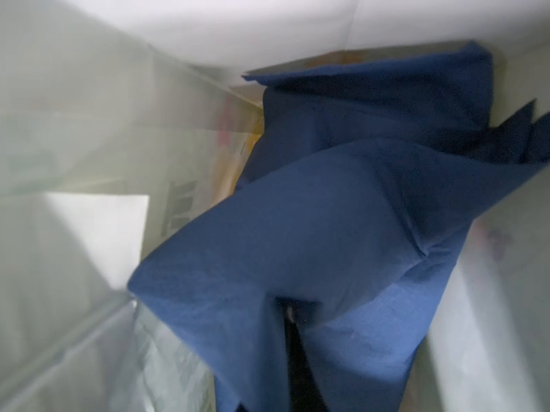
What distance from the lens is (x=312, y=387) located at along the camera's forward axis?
63 millimetres

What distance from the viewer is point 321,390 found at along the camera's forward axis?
12.6 centimetres

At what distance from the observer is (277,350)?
0.263ft

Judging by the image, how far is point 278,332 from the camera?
0.08 meters

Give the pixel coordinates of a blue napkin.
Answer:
(333, 232)
